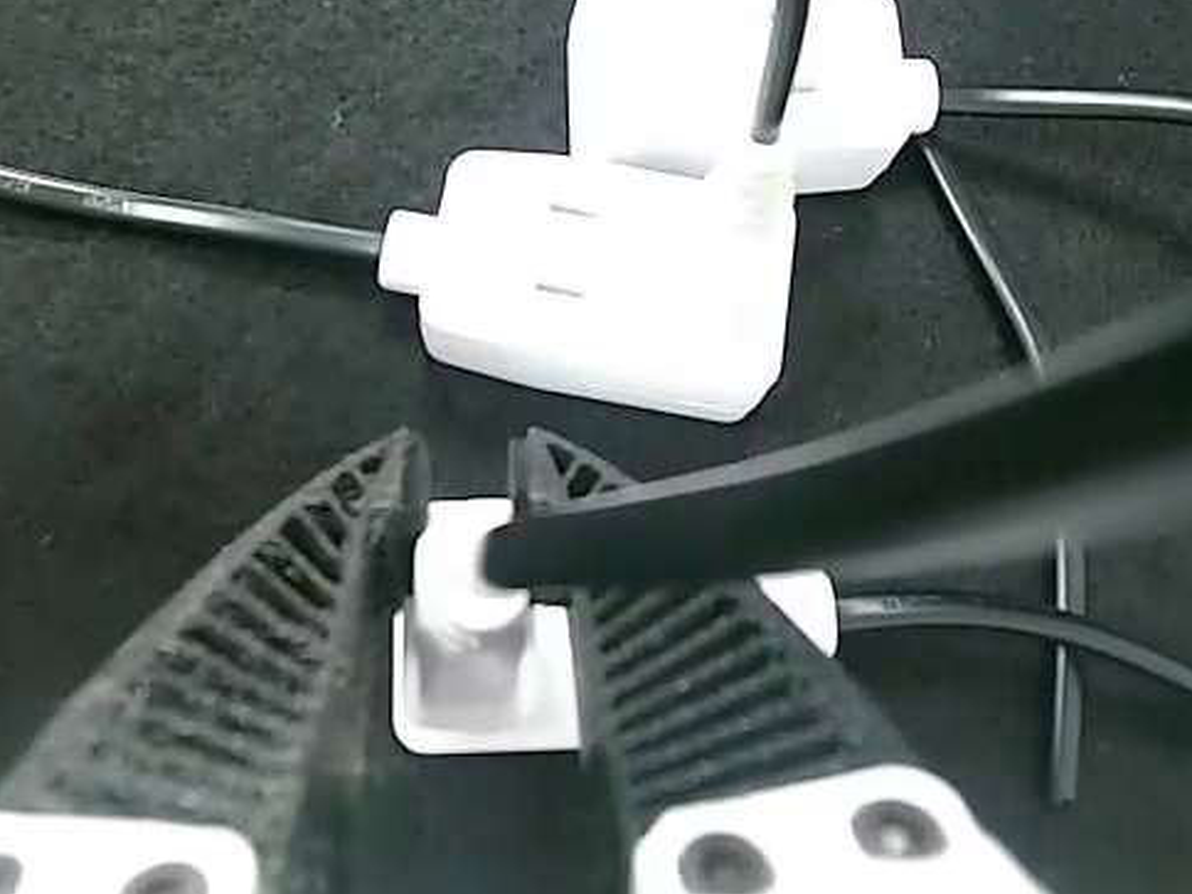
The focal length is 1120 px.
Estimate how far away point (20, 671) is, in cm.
14.5
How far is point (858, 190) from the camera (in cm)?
17.6
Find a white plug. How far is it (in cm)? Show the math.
Location: (629, 286)
Edge pixels: (382, 284), (789, 284)
Size in pixels = 789 - 382 = 407 px
Actual size ≈ 5.7 cm
Depth = focal length × actual size / size in pixels = 1120 × 5.7 / 407 = 15.7 cm
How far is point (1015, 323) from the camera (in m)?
0.168
